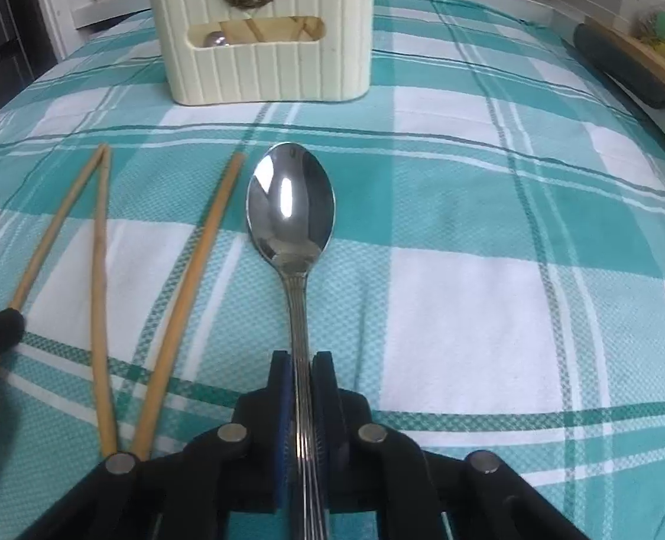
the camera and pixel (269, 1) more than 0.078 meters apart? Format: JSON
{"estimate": true}

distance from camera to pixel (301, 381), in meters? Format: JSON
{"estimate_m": 0.118}

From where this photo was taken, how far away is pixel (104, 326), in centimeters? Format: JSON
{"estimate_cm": 13.1}

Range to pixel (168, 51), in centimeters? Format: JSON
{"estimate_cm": 21.4}

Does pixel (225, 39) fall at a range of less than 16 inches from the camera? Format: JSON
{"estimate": true}

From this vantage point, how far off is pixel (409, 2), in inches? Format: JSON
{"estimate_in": 19.6}

